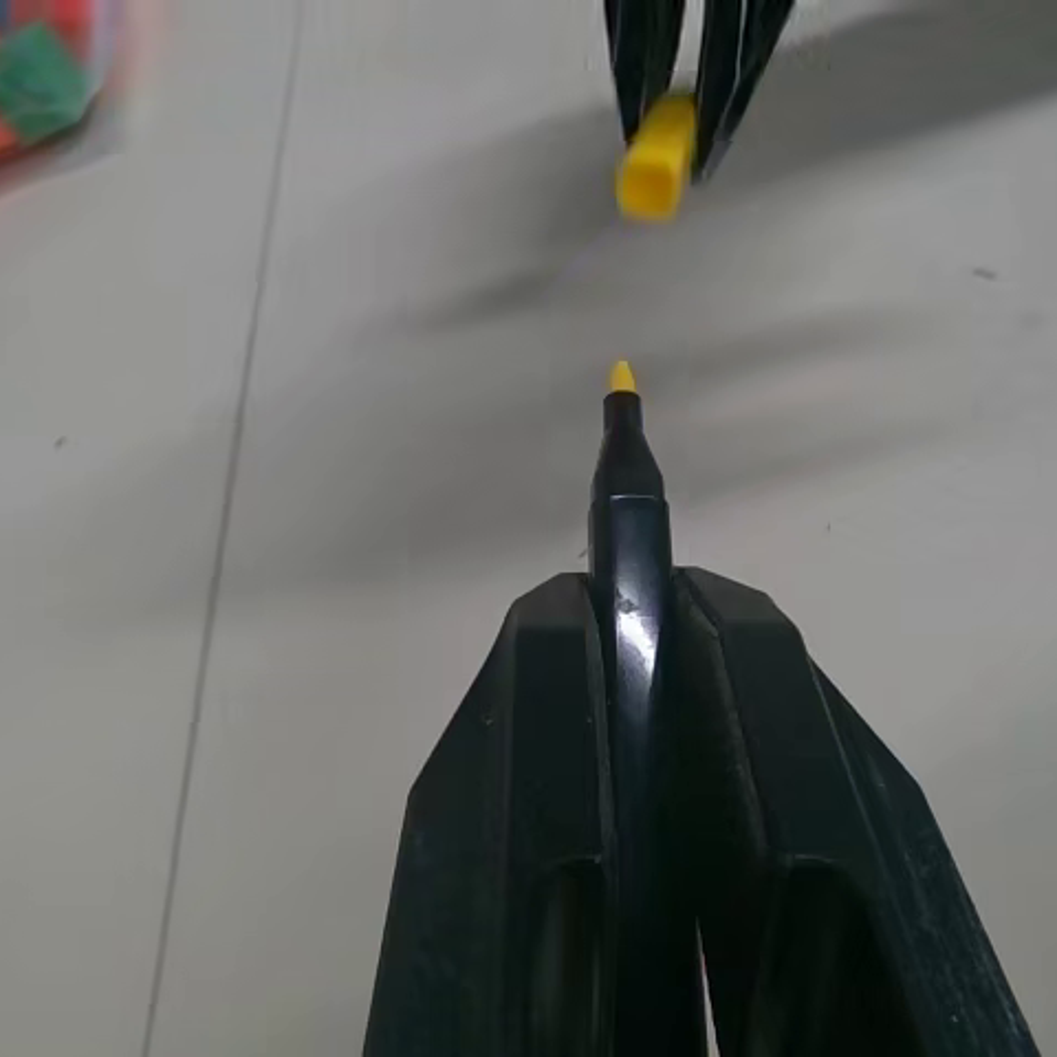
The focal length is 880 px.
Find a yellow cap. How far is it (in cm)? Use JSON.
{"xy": [652, 175], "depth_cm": 14.5}
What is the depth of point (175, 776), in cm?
22.0
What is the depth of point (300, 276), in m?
0.307
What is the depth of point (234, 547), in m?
0.254
